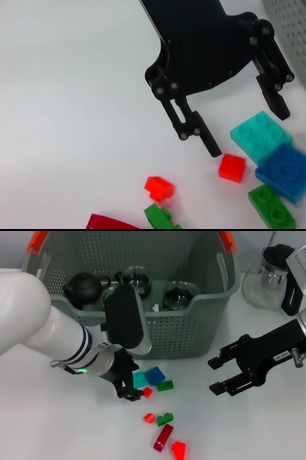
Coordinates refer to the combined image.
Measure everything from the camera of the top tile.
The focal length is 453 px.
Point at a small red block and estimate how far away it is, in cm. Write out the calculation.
Position in the image: (231, 166)
Opposite edges: (228, 179), (236, 156)
Size in the image = √((236 - 228)² + (179 - 156)²) = 24 px
Physical size ≈ 1.8 cm
Depth = focal length · physical size / size in the image = 453 · 1.8 / 24 = 34.0 cm
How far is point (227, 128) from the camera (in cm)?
35.6
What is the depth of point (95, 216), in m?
0.319
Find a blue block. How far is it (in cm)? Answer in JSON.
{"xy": [288, 170], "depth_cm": 30.8}
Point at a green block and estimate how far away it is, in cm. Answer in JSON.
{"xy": [270, 203], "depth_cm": 29.7}
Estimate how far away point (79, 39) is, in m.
0.479
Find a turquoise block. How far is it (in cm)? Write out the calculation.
Position in the image: (259, 138)
Opposite edges: (242, 150), (279, 125)
Size in the image = √((279 - 242)² + (150 - 125)²) = 45 px
Physical size ≈ 3.2 cm
Depth = focal length · physical size / size in the image = 453 · 3.2 / 45 = 32.2 cm
